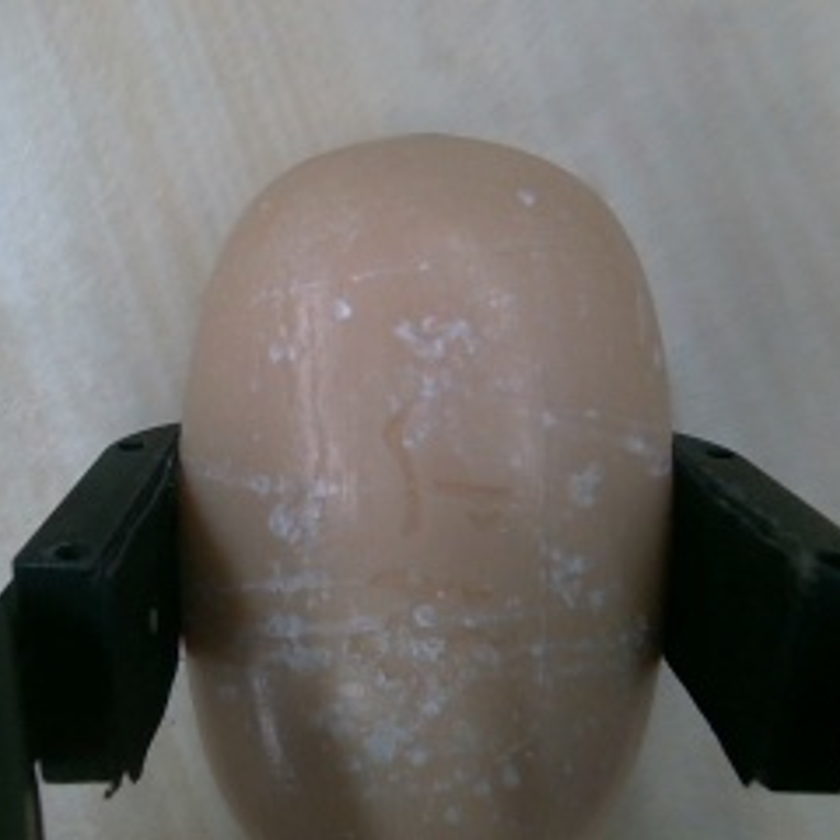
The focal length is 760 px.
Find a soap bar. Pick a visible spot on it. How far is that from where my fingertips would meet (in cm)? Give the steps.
Where the fingertips would meet: pixel (397, 478), depth ~ 11.2 cm
Soap bar: pixel (425, 442), depth ~ 6.7 cm
Forward = object depth - fingertip depth = 6.7 - 11.2 = -4.5 cm
Right of the fingertips ~ -0.1 cm
Down from the fingertips ~ -0.6 cm
Total distance = sqrt(forward**2 + right**2 + down**2) = sqrt((-4.5)**2 + (-0.1)**2 + (-0.6)**2) = 4.5 cm
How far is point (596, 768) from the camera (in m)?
0.074
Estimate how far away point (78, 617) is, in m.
0.063
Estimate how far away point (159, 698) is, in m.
0.078
